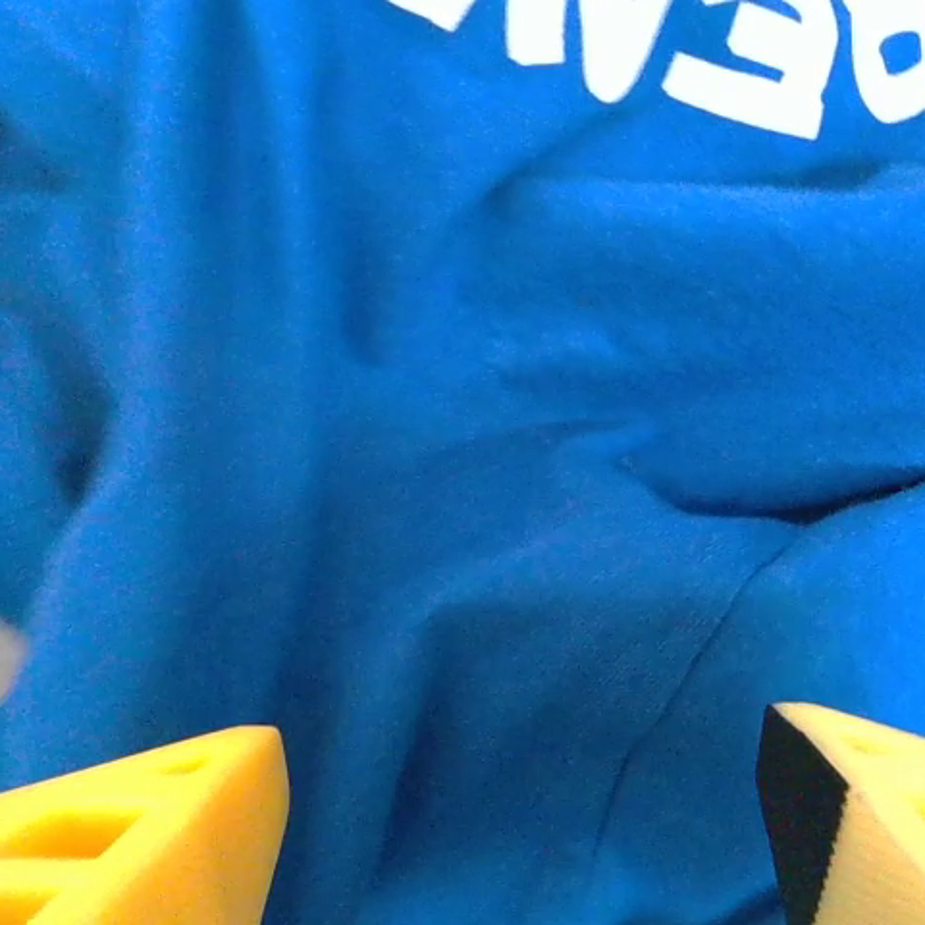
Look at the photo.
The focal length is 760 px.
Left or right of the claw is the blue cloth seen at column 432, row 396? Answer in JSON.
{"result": "left"}
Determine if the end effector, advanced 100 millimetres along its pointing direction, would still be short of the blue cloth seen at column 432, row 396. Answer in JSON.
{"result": false}
